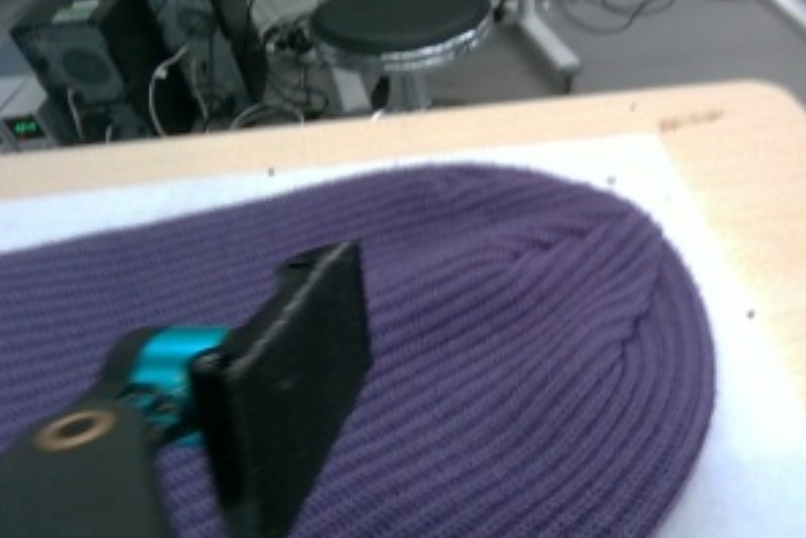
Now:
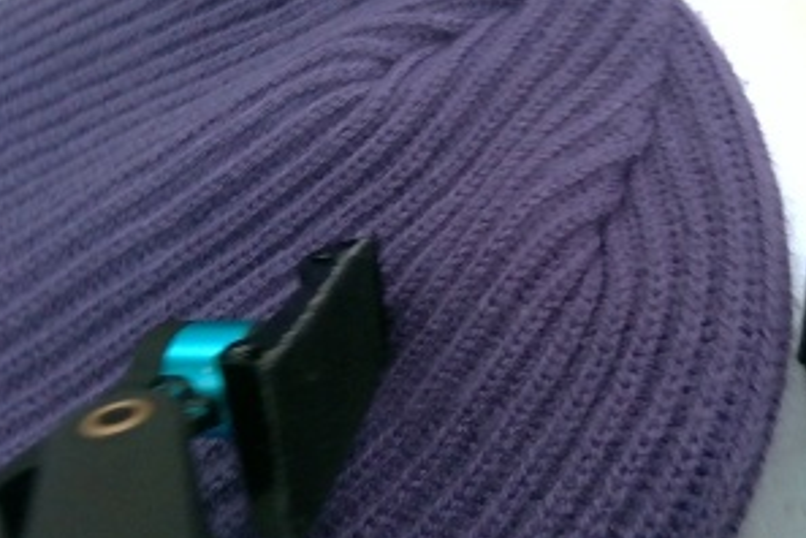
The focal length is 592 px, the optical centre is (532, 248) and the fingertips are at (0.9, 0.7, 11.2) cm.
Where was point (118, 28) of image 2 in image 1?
[361, 217]
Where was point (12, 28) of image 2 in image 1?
[300, 209]
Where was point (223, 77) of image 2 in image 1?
[420, 250]
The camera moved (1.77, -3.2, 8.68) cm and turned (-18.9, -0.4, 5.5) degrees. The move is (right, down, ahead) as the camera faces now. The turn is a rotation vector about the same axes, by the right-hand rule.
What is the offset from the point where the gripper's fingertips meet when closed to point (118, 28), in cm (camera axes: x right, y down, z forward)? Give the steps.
Match in image 1: (361, 217)
Lens distortion: small
Without the rotation = (361, 217) rotated by (18.9, 0.4, -5.5) degrees = (341, 29)
Parallax in x = 341 - 118 = 223 px
Pixels from centre = 341 - 532 = -191 px
Depth = (focal length · move right - pixels from centre · move ahead) / parallax = (592 · 1.77 - (-191) · 8.68) / 223 = (1047.84 - (-1657.88)) / 223 = 2705.72 / 223 = 12.1 cm
Right of the camera = (x - centre x) · depth / focal length = (118 - 532) · 12.1 / 592 = -8.5 cm
Down from the camera = (y - centre y) · depth / focal length = (28 - 248) · 12.1 / 592 = -4.5 cm
Offset = (right, down, depth) - fingertips = (-8.5, -4.5, 12.1) - (0.9, 0.7, 11.2) = (-9.4, -5.2, 0.9) cm
Is that point where the fingertips would close? no
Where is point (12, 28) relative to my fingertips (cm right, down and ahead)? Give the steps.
Match in image 1: (300, 209)
Lens distortion: small
Without the rotation = (300, 209) rotated by (18.9, 0.4, -5.5) degrees = (275, 26)
Parallax in x = 275 - 12 = 263 px
Pixels from centre = 275 - 532 = -257 px
Depth = (focal length · move right - pixels from centre · move ahead) / parallax = (592 · 1.77 - (-257) · 8.68) / 263 = (1047.84 - (-2230.76)) / 263 = 3278.6 / 263 = 12.5 cm
Right of the camera = (x - centre x) · depth / focal length = (12 - 532) · 12.5 / 592 = -11.0 cm
Down from the camera = (y - centre y) · depth / focal length = (28 - 248) · 12.5 / 592 = -4.6 cm
Offset = (right, down, depth) - fingertips = (-11.0, -4.6, 12.5) - (0.9, 0.7, 11.2) = (-11.9, -5.3, 1.3) cm
Is that point where the fingertips would close? no
